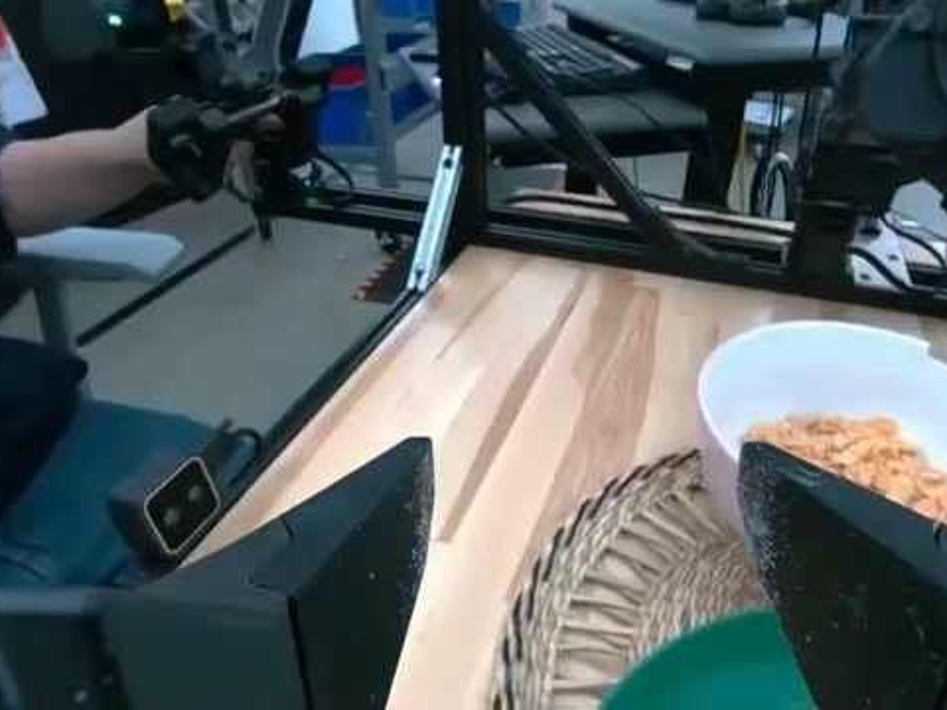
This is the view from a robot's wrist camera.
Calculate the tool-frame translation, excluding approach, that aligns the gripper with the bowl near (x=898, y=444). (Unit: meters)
Right: 0.211 m / down: 0.128 m
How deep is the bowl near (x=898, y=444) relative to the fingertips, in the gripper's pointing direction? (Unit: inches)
About 9.7 in
